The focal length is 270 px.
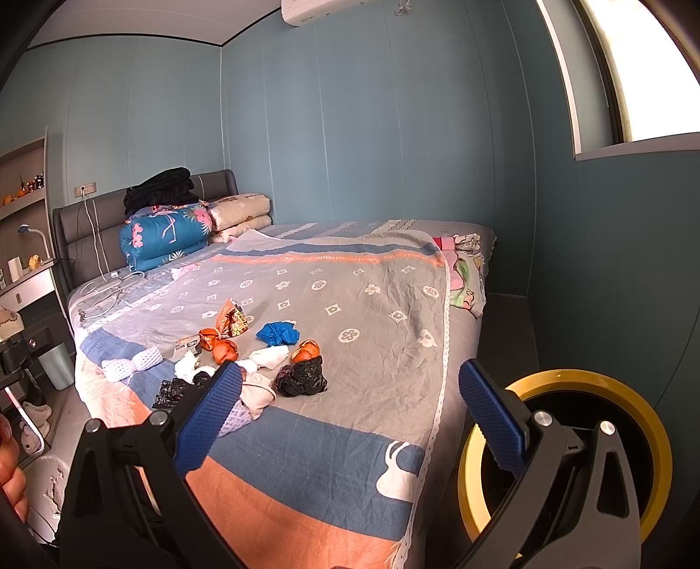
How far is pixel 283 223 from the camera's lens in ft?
7.528

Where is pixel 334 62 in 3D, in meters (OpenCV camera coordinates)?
(-0.137, -1.672, 1.515)

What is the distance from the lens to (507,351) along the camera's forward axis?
3.570 feet

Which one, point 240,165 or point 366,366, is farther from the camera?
point 240,165

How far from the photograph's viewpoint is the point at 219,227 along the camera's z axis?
1.749 m

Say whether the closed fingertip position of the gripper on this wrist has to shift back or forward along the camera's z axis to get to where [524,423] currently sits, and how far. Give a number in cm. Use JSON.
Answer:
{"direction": "back", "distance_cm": 6.7}

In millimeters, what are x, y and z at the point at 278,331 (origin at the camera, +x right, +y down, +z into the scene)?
(-152, 97, 530)

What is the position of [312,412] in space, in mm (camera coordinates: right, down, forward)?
(-56, 178, 342)

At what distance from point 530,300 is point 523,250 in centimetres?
32.1

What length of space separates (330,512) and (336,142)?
6.673 ft

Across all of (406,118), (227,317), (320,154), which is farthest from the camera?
(320,154)

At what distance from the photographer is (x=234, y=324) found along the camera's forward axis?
0.576 metres

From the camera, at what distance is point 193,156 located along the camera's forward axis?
6.717ft

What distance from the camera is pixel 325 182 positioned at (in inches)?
76.84

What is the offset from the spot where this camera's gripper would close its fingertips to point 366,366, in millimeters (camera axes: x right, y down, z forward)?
(22, 100, 302)

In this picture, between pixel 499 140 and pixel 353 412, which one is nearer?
pixel 353 412

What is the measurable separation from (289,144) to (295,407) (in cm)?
213.6

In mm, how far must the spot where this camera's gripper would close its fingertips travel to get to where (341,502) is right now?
209

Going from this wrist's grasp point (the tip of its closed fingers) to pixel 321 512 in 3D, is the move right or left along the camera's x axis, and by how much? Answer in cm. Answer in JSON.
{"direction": "left", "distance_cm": 3.2}

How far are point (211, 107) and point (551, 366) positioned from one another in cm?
332.0

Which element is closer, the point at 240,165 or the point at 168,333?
the point at 168,333

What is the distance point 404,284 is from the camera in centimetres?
66.3

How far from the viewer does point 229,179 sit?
2370 millimetres

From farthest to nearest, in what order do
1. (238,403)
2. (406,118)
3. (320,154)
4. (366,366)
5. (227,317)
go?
1. (320,154)
2. (406,118)
3. (227,317)
4. (366,366)
5. (238,403)

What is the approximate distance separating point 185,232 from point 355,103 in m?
1.457

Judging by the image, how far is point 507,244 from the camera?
1.489 metres

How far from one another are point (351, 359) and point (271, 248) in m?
0.873
